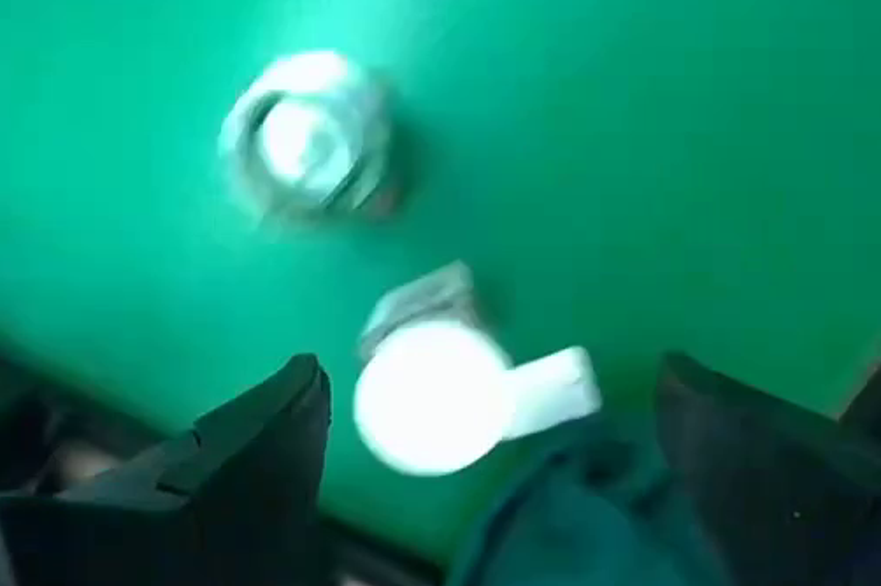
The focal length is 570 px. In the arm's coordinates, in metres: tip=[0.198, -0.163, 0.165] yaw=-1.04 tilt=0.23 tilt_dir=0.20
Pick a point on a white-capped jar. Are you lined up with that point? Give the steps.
White-capped jar: at (429, 393)
Where the gripper would land: (451, 311)
Gap right in the image ≈ -0.009 m
Gap up in the image ≈ -0.023 m
Image right, in the arm's axes = (cos(yaw), sin(yaw)) = (cos(-1.04), sin(-1.04)) = (0.506, -0.862)
Image up, in the arm's axes = (-sin(yaw), cos(yaw)) = (0.862, 0.506)
Move = gap right × image right + gap up × image up = -0.009 × (0.506, -0.862) + (-0.023) × (0.862, 0.506) = (-0.024, -0.004) m
Goal = tip + move = (0.198, -0.163) + (-0.024, -0.004) = (0.174, -0.167) m
Distance to move = √((-0.024)² + (-0.004)²) = 0.024 m
Lined up (within 0.02 m)? 0.024 ≥ 0.02, so no
